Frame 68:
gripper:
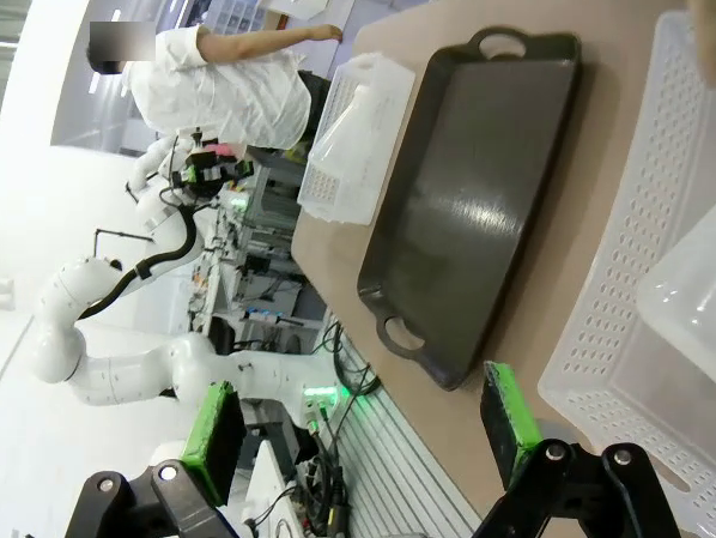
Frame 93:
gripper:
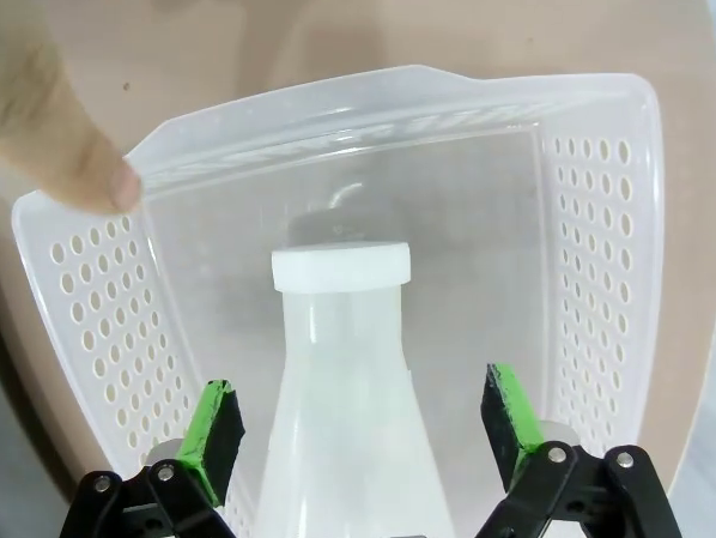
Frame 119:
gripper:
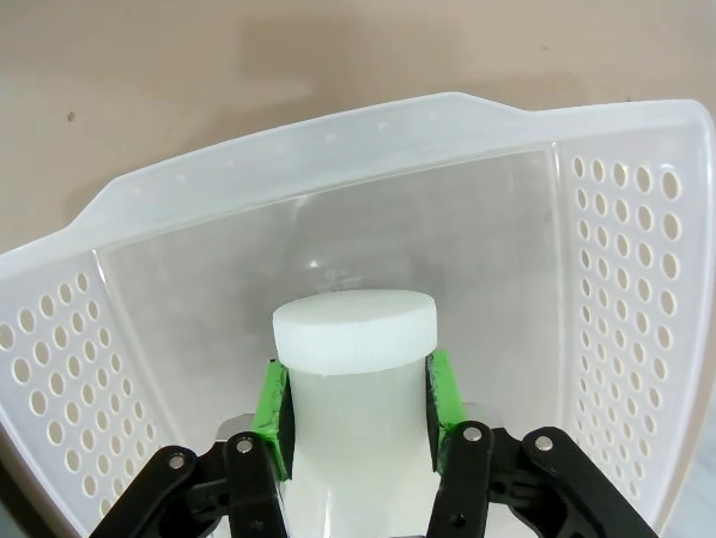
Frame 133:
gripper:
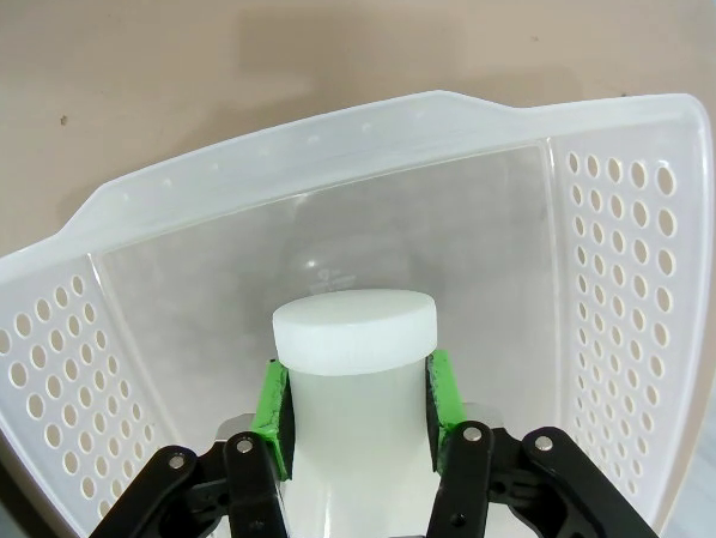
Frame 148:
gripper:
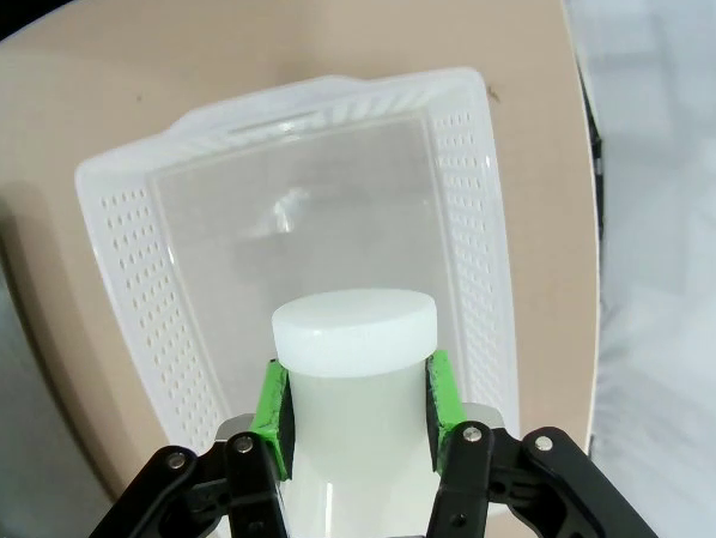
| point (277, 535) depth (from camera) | 0.07 m |
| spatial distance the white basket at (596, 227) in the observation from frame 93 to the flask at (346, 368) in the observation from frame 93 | 0.11 m |
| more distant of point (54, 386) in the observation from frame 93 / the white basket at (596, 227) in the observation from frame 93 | point (54, 386) in the observation from frame 93 |
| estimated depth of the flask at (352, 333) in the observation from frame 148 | 0.12 m |
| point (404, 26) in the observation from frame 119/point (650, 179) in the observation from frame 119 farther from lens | point (404, 26) in the observation from frame 119 |
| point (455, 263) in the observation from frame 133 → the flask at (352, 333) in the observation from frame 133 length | 0.06 m |
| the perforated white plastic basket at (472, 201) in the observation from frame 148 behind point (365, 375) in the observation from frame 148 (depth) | 0.12 m |
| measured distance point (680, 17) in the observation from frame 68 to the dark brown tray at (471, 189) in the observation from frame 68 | 0.32 m |
